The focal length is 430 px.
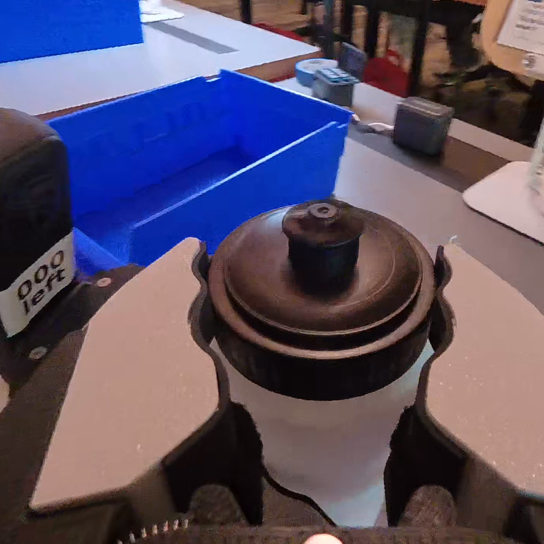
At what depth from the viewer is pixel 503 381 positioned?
0.074m

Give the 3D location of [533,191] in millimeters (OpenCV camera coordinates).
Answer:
(340, -103, 506)

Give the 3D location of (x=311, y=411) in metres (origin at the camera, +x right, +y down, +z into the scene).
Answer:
(0.012, 0.037, 0.112)

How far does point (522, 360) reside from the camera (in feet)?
0.255

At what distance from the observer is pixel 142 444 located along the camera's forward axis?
70 millimetres

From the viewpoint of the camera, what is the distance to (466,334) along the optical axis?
8.5 cm

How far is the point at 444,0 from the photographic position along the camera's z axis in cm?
171.8

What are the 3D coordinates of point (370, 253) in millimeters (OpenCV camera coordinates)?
(29, -5, 118)

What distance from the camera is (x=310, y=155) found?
434 mm

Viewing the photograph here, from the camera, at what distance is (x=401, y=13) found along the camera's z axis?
1.892 meters

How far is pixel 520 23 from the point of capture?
1.334ft

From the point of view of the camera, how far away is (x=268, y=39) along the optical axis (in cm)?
92.3
